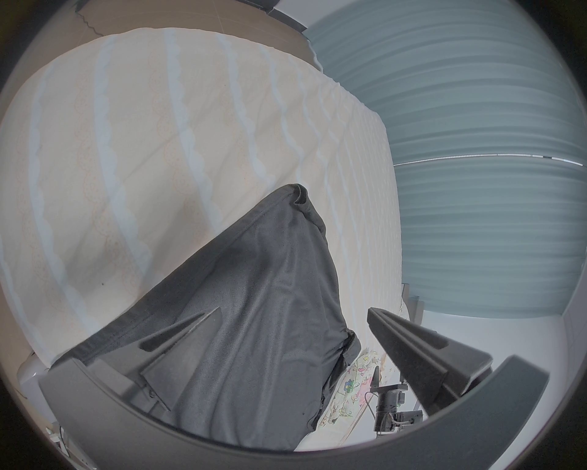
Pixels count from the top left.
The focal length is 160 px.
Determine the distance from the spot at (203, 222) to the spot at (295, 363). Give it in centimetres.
26.2
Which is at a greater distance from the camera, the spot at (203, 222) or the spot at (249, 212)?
spot at (249, 212)
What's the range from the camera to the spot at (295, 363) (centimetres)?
22.5
